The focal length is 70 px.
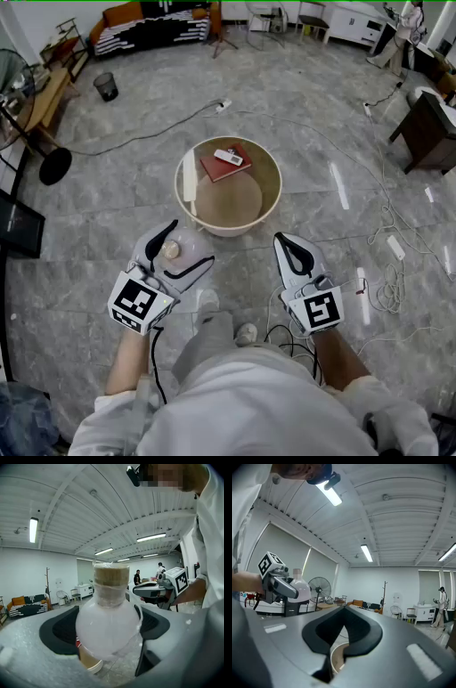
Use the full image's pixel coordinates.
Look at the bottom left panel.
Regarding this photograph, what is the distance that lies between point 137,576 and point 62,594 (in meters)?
4.16

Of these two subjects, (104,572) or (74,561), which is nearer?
(104,572)

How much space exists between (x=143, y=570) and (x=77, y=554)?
18.144 feet

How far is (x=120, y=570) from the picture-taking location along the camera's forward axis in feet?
0.23

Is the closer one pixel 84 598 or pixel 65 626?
pixel 65 626

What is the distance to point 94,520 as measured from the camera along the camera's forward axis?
1.58m

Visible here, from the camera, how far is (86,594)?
12.435ft

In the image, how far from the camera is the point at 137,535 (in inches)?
104.07

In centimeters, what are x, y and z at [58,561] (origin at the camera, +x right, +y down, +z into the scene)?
(-279.7, -79.7, 277.9)

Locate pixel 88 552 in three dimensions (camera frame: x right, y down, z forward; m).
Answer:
(-1.585, -1.614, 4.099)

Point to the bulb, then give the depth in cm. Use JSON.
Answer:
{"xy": [107, 628], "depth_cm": 6.9}

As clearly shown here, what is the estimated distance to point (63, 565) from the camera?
306.4 centimetres

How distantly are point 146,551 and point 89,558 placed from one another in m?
4.56

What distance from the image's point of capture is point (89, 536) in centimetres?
240.7

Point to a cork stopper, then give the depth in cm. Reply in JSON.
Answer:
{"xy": [111, 575], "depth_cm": 6.9}

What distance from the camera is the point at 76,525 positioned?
62.76 inches

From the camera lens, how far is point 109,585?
70 millimetres

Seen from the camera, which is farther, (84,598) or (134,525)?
(84,598)

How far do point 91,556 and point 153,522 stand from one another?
13.981 feet
